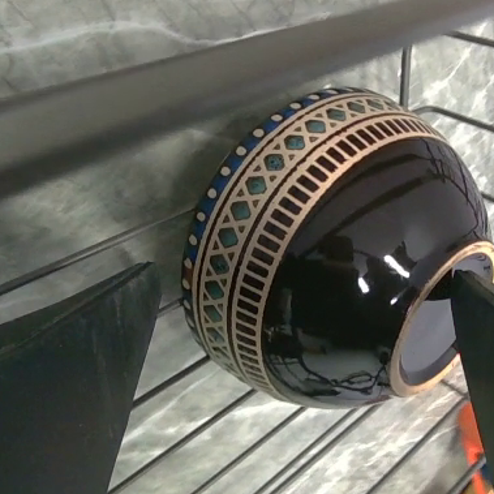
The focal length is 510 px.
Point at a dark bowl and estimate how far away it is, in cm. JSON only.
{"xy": [339, 219], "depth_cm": 13.5}
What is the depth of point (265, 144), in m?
0.147
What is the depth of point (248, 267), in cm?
13.8
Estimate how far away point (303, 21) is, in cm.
18.2
